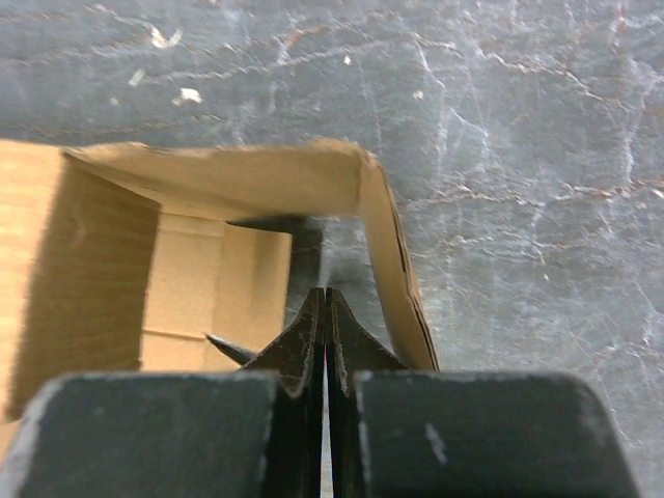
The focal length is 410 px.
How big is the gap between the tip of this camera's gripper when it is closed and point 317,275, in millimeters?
15

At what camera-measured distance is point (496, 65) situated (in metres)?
0.15

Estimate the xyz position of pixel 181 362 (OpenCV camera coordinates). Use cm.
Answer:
(-6.3, 4.8, 17.0)

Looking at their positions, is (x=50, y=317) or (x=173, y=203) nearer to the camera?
(x=50, y=317)

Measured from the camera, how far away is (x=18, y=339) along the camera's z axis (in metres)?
0.07

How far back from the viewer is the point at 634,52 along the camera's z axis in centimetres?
14.7

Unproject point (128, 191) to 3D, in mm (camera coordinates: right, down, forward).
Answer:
(-55, -16, 110)

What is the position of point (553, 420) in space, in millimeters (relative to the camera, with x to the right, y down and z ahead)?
(18, 14, 32)

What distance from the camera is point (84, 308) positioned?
91 millimetres

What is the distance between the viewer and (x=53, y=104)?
164 millimetres

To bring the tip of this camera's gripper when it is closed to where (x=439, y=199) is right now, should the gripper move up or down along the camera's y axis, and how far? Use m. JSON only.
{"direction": "up", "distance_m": 0.037}

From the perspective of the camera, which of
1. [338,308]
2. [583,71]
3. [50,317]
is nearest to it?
[50,317]

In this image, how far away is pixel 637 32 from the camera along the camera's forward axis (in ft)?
0.48

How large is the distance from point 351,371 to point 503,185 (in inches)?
4.31

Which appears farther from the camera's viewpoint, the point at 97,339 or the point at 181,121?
the point at 181,121

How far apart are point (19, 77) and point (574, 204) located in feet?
0.74

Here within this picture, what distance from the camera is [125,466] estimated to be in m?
0.03

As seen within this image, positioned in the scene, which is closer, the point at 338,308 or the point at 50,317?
the point at 50,317

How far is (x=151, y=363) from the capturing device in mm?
170

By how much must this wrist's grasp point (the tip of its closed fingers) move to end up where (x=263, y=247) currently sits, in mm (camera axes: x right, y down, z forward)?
(-24, -19, 12)

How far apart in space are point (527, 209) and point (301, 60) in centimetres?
10.4

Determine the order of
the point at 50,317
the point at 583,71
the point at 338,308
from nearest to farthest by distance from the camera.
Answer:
the point at 50,317, the point at 338,308, the point at 583,71

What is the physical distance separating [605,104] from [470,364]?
0.363ft

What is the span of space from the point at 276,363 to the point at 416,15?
0.14 metres

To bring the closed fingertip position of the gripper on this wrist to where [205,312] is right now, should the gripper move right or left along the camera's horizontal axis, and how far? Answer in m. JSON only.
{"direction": "left", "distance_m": 0.049}

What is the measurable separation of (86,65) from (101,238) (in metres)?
0.11

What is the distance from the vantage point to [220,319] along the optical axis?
0.552 ft
